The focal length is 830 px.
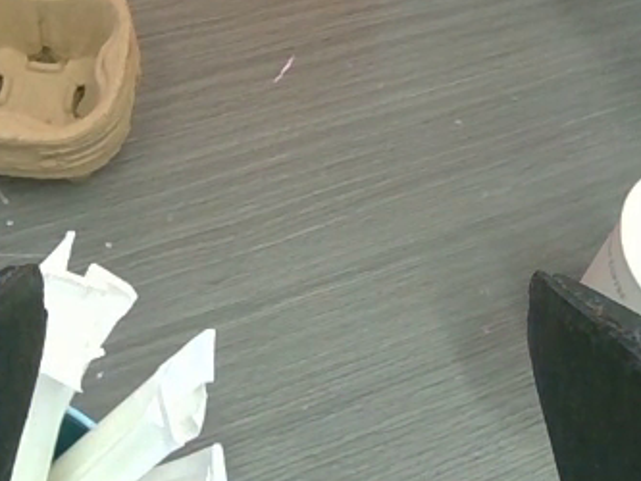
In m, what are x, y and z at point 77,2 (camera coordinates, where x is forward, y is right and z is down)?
(0.431, -0.129, -0.126)

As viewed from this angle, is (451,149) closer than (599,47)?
Yes

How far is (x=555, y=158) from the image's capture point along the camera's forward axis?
1.685 feet

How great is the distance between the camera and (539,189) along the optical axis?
50.2 cm

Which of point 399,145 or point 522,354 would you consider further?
point 399,145

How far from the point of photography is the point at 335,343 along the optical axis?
1.453 ft

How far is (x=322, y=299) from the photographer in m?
0.453

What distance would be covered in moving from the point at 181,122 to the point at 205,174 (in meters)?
0.039

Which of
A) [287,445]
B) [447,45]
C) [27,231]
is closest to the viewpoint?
[287,445]

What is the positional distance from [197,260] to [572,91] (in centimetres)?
26.9

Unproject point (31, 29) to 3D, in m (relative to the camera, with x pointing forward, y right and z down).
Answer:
(0.441, -0.157, -0.115)

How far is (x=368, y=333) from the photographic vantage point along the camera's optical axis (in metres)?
0.447

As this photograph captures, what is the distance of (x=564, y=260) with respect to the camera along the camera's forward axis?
0.482 meters

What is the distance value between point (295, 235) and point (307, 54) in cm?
13.1

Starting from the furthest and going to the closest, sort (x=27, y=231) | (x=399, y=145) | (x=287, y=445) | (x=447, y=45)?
(x=447, y=45), (x=399, y=145), (x=27, y=231), (x=287, y=445)

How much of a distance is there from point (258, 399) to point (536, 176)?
0.712 feet

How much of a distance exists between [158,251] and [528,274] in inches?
8.15

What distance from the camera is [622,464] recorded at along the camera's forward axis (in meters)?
0.111

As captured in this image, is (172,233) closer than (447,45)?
Yes

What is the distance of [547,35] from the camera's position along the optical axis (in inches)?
22.05

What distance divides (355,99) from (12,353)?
0.405 m

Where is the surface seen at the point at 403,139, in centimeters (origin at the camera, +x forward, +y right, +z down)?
(50.7, 5.0, -6.2)

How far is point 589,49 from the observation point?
55.9cm
